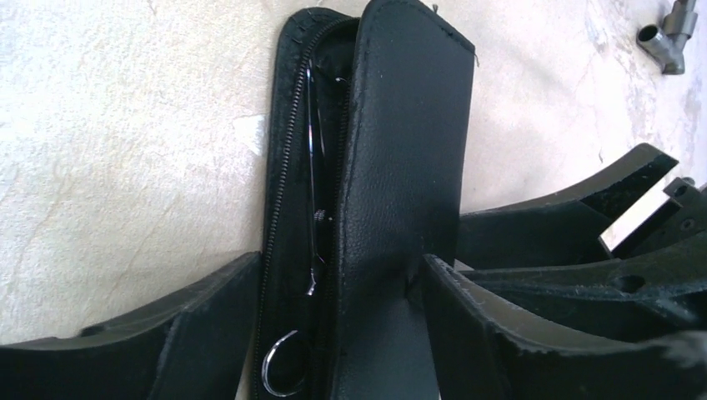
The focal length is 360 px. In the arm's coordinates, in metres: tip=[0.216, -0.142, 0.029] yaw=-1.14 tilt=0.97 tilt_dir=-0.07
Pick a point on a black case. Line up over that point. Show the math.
Black case: pixel (401, 54)
Spot straight below the gripper: (339, 261)
Error right in the image ≈ 0.018 m
Error up in the image ≈ 0.084 m
Image right, in the arm's axes = (cos(yaw), sin(yaw)) = (cos(-1.14), sin(-1.14)) = (0.418, -0.909)
Image up, in the arm's axes = (-sin(yaw), cos(yaw)) = (0.909, 0.418)
Move = error right * image right + error up * image up = 0.018 * (0.418, -0.909) + 0.084 * (0.909, 0.418) = (0.084, 0.019) m
New position = tip + move = (0.216, -0.142) + (0.084, 0.019) = (0.300, -0.123) m
Length of the move = sqrt(0.084^2 + 0.019^2) = 0.086 m
Lined up before moving (within 0.02 m)? 0.086 >= 0.02, so no
